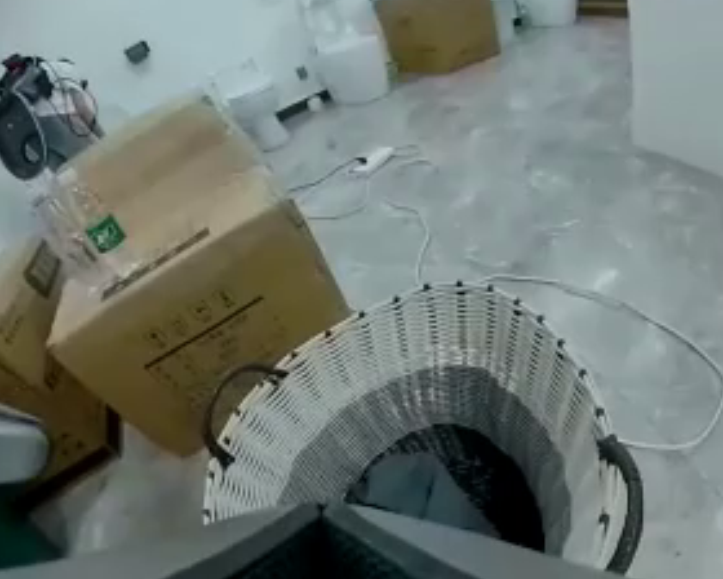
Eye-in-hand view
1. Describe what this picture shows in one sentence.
A gripper is held over a white woven basket with dark handles, with cardboard boxes to its left and white cables on a shiny grey floor.
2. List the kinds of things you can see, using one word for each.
Basket, boxes, cables, floor, wall, gripper
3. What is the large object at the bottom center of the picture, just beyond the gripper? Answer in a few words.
A white woven basket
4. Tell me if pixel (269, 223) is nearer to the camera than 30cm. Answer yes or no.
No
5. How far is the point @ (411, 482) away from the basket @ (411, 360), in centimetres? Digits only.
17.3
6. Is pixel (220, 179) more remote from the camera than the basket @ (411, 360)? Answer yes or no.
Yes
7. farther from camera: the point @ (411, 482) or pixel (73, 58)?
pixel (73, 58)
